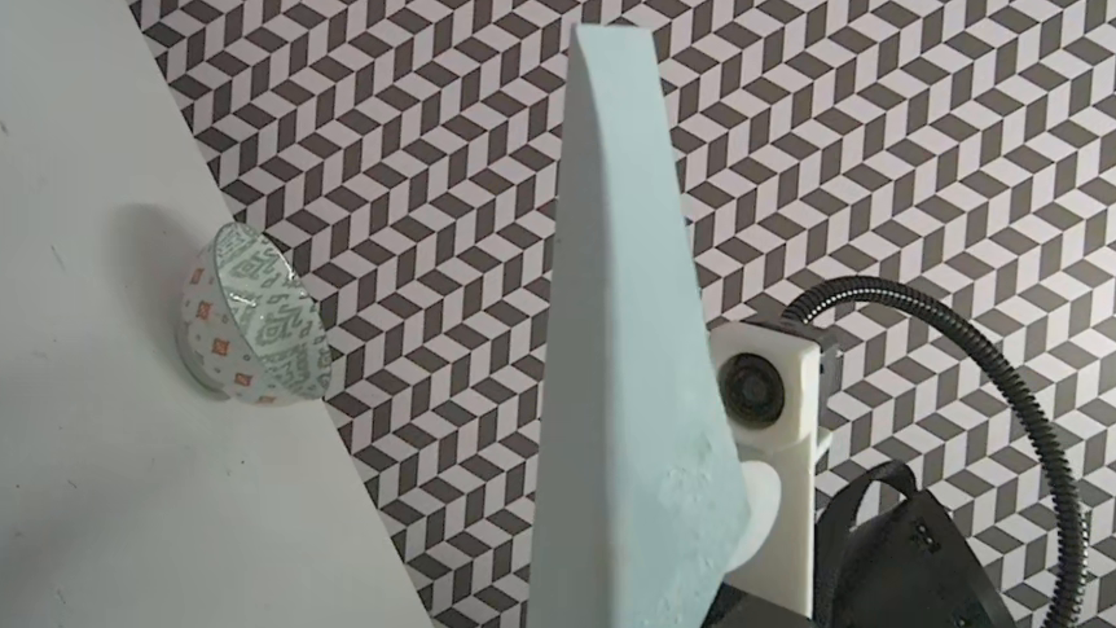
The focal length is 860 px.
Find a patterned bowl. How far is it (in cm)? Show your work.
Location: (255, 345)
Endpoints: (247, 400), (274, 243)
Size in pixels = √((274 - 247)² + (400 - 243)²) = 159 px
True size ≈ 10.7 cm
Distance = focal length · true size / size in pixels = 860 · 10.7 / 159 = 57.9 cm
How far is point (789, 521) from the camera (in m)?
0.263
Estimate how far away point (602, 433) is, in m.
0.097
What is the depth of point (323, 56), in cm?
75.8
